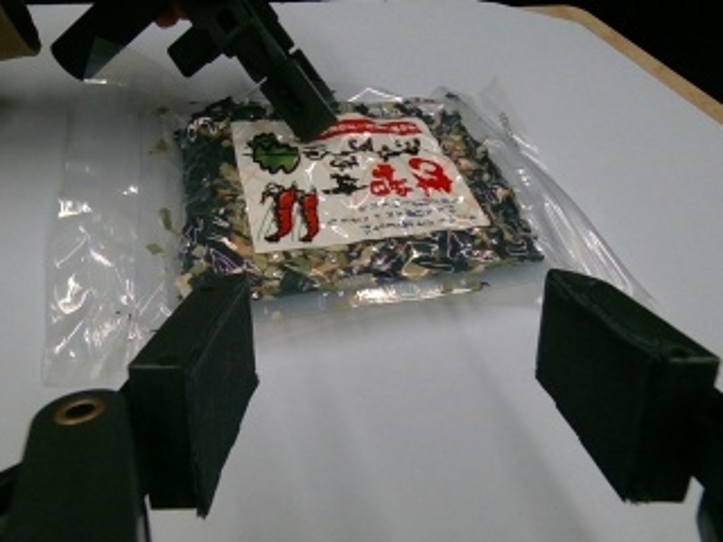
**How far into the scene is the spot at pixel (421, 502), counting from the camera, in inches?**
I'd say 7 in.

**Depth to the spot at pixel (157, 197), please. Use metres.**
Somewhere near 0.25 m.

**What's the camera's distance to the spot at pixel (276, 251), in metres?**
It's roughly 0.23 m from the lens.

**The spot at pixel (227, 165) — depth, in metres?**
Its depth is about 0.25 m.

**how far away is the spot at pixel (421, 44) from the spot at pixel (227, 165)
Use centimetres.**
It's about 24 cm.

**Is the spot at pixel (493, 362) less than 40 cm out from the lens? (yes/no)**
Yes.

